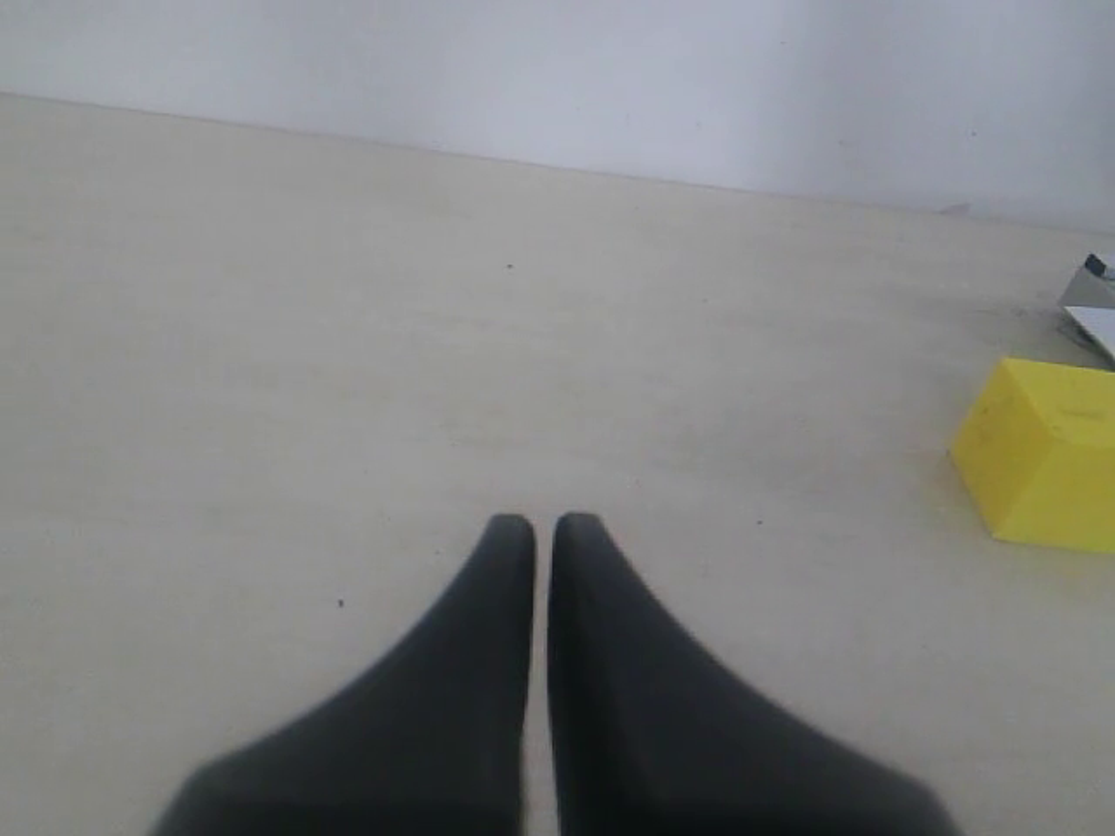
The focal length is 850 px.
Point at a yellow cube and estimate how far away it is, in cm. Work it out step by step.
Position in the image: (1035, 443)
Endpoints: (1033, 363), (1033, 542)
Size in pixels = 542 - 363 = 179 px
Physical size ≈ 8.2 cm
Distance from the camera = focal length · physical size / size in pixels = 850 · 8.2 / 179 = 38.9 cm
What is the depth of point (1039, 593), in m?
0.365
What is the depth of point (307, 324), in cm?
45.4
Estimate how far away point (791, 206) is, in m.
0.676
